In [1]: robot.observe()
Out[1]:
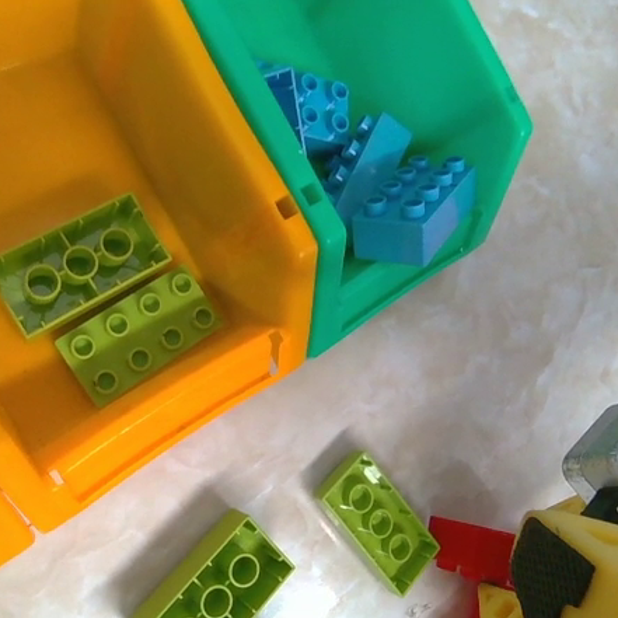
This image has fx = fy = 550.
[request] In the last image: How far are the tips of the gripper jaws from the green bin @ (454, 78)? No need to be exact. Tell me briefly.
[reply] Looks like 0.22 meters.
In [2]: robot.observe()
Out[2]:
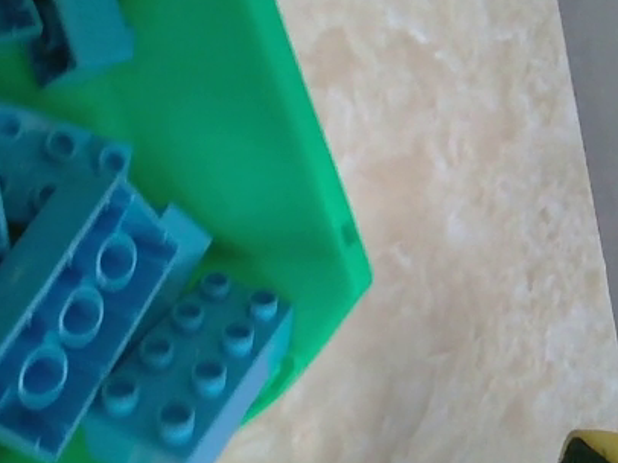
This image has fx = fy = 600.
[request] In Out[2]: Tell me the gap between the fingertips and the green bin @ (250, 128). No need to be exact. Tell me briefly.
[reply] Around 0.10 meters to the green bin @ (250, 128).
